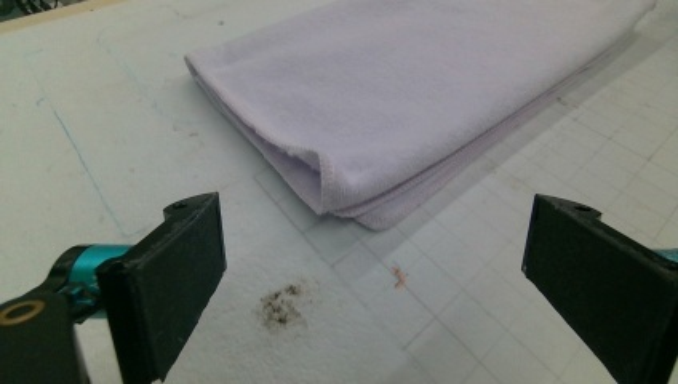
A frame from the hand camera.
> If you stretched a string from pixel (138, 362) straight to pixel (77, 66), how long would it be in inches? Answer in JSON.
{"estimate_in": 11.2}
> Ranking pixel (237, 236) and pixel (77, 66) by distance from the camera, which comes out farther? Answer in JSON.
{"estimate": "pixel (77, 66)"}
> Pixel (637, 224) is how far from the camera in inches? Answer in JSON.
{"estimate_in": 7.3}
